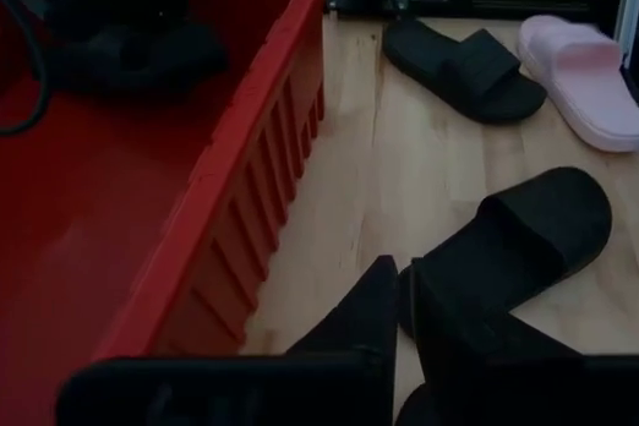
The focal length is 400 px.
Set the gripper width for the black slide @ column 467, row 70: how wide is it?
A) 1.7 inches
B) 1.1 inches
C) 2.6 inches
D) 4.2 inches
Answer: D)
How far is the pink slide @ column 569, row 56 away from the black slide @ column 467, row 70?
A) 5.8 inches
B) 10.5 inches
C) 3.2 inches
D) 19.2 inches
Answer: A)
